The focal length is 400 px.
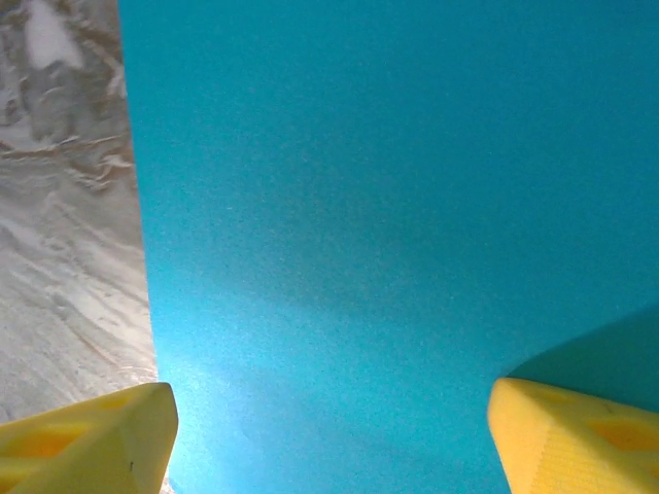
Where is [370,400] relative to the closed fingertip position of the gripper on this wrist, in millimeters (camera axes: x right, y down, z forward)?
(10, 7, 17)

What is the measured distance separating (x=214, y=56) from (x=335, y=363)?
0.083m

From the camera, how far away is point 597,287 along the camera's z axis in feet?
0.248

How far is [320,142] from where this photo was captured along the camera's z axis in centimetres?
8.9

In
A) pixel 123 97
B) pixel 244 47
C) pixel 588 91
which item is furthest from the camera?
pixel 123 97

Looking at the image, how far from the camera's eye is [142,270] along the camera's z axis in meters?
0.131

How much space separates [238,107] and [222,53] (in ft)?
0.040

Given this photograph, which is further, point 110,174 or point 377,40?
point 110,174

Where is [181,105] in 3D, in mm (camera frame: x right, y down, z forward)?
(-38, -36, 101)

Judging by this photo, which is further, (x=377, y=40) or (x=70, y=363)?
(x=70, y=363)

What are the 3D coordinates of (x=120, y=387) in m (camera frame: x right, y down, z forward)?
(-0.087, 0.058, 0.165)

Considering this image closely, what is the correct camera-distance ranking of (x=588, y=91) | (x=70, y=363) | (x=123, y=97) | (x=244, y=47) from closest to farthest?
(x=588, y=91) → (x=244, y=47) → (x=123, y=97) → (x=70, y=363)

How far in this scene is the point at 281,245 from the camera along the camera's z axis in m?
0.103

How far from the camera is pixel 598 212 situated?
0.071 meters

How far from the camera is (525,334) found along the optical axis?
0.277ft

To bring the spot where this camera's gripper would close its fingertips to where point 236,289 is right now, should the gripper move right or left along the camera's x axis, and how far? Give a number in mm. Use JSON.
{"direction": "left", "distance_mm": 28}

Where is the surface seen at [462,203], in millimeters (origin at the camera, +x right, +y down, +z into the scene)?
(26, -9, 80)

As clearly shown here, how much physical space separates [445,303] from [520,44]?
0.172ft

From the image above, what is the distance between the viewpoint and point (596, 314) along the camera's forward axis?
3.04 inches

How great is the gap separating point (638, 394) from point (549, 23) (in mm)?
72

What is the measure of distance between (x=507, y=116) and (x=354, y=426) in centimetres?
9.1

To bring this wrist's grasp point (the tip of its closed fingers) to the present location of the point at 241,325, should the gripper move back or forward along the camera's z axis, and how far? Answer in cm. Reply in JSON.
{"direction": "forward", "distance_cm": 2.7}

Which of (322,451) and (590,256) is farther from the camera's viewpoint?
(322,451)

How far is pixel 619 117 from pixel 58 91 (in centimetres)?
14.1

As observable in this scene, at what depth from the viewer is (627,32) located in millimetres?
61

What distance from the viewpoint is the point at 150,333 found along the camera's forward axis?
142 millimetres

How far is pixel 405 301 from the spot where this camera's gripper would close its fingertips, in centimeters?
2.8
